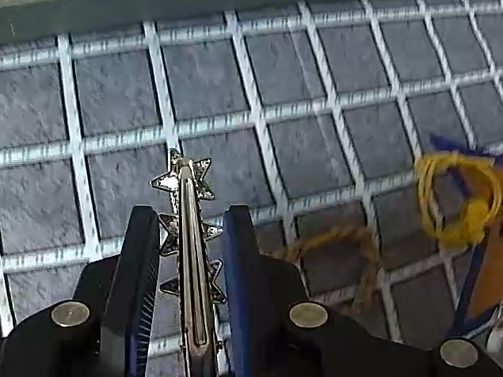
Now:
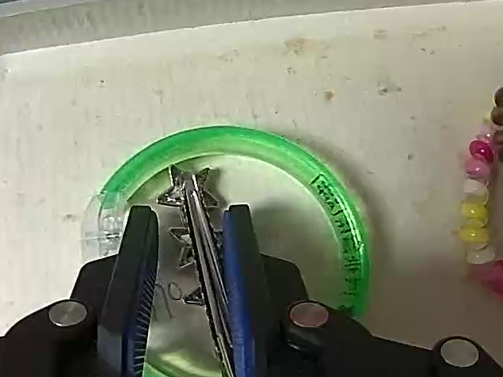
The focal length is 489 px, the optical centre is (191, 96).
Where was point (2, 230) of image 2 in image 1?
out of view
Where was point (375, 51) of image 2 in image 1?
out of view
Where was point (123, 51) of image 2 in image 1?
out of view
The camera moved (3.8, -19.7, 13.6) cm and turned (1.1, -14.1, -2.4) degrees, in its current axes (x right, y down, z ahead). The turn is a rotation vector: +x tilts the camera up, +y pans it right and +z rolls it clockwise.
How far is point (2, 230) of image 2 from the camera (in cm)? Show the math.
Same point in image 1: out of view, so can't triangulate
Depth ~ 13.5 cm
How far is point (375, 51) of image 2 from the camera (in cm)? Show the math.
Same point in image 1: out of view, so can't triangulate
Depth ~ 15.3 cm
